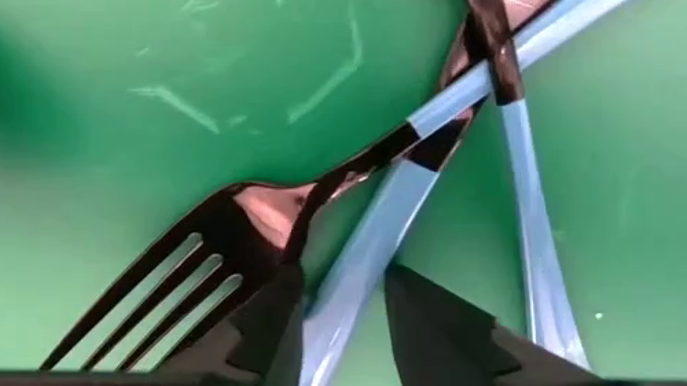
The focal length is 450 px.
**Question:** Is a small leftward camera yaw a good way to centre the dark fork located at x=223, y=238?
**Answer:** yes

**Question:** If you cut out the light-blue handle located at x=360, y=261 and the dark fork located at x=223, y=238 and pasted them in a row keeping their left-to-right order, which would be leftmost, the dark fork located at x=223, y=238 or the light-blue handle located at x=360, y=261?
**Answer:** the dark fork

